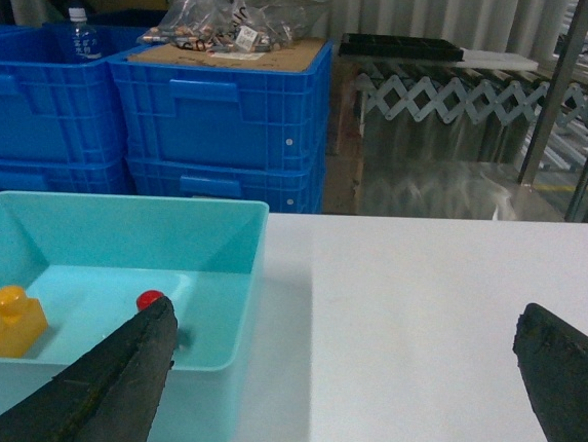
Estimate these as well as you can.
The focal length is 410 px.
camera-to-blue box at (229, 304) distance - 0.460 m
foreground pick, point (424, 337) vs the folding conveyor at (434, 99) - point (424, 337)
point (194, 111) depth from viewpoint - 0.644 m
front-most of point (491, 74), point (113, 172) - point (113, 172)
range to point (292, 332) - 0.432 m
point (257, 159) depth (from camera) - 0.672 m
